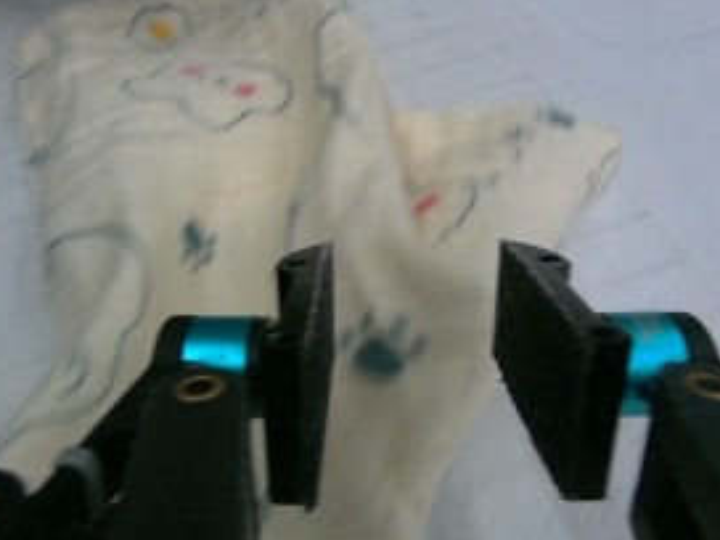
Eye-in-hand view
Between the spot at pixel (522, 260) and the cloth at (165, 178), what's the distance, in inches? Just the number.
5
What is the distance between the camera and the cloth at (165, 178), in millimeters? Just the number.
193
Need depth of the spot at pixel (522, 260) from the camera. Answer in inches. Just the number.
4
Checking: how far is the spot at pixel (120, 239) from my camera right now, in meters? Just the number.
0.18
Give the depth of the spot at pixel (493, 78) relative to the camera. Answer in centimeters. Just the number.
23
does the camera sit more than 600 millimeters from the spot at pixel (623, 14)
No.
